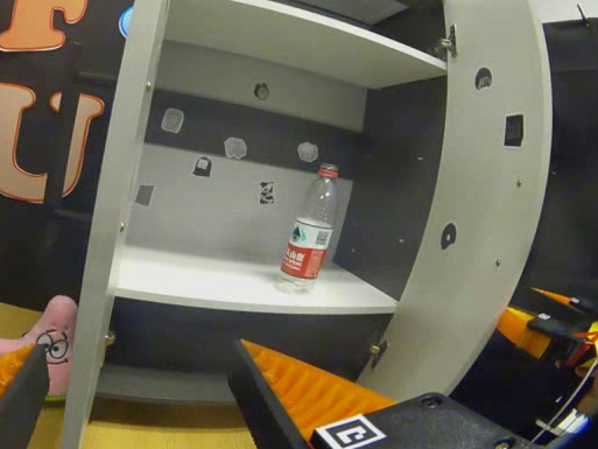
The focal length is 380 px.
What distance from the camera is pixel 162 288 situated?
0.467m

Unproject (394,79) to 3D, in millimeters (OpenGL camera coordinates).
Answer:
(221, 311, -707)

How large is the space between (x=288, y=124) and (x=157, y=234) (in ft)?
1.237

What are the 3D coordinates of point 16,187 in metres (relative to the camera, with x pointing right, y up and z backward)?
(-0.647, 0.085, -0.681)

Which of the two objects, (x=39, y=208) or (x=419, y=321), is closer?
(x=419, y=321)

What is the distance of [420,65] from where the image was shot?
23.23 inches

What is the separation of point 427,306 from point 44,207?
0.837 m

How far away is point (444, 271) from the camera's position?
1.804 feet

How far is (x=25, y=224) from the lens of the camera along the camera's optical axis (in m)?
0.712

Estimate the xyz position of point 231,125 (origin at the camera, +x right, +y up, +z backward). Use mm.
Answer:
(-130, 225, -717)

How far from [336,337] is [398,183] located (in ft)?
1.175

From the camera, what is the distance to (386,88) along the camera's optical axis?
0.763 m

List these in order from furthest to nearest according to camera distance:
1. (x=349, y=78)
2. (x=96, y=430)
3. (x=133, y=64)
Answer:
(x=349, y=78), (x=96, y=430), (x=133, y=64)

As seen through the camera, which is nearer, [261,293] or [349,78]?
[261,293]

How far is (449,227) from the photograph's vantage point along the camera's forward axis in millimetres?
559

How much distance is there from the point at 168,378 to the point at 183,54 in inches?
26.83

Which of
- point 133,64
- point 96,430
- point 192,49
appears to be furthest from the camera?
point 192,49

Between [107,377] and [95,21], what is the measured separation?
870 millimetres

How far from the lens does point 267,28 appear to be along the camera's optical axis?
0.534 meters

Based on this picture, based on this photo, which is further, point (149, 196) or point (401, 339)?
point (149, 196)

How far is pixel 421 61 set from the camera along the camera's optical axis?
569mm

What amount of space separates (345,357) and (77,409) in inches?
22.63

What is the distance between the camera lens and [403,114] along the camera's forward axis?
709 millimetres
